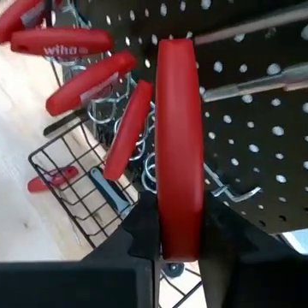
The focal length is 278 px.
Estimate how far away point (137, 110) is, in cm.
19.2
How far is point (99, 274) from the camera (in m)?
0.035
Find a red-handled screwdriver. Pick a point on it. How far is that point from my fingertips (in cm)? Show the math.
Where the fingertips would meet: at (176, 202), depth: about 10.9 cm
Red-handled screwdriver: at (178, 128), depth: about 8.8 cm
Forward = object depth - fingertip depth = 8.8 - 10.9 = -2.1 cm
Right of the fingertips: about -0.1 cm
Down from the fingertips: about -2.7 cm
Distance = sqrt(forward^2 + right^2 + down^2) = sqrt((-2.1)^2 + (-0.1)^2 + (-2.7)^2) = 3.4 cm
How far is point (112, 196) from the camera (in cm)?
39.7
